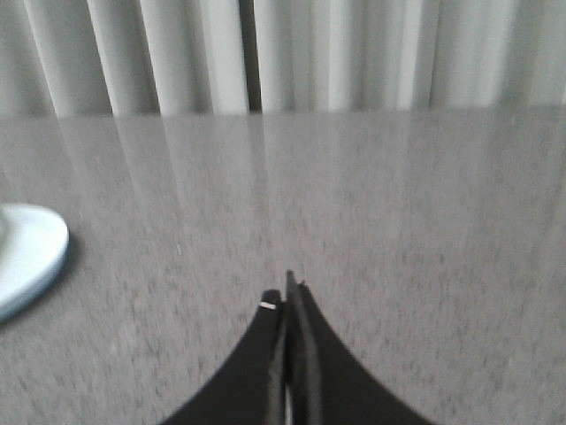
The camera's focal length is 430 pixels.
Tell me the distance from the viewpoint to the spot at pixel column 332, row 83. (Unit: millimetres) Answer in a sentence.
Seen from the camera, the spot at pixel column 332, row 83 lies at a depth of 711 mm.
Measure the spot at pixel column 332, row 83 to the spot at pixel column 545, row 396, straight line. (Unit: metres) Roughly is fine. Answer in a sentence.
The spot at pixel column 332, row 83 and the spot at pixel column 545, row 396 sit about 0.56 m from each other.
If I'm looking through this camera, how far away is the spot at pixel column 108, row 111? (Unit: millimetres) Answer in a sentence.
From the lens, the spot at pixel column 108, row 111 is about 802 mm away.
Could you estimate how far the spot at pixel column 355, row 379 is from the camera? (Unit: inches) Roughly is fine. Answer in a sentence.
The spot at pixel column 355, row 379 has a depth from the camera of 3 in.
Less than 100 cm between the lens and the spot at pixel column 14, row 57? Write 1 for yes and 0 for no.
1
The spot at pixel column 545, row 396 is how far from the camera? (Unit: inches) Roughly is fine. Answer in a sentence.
Measured from the camera, the spot at pixel column 545, row 396 is 10 in away.
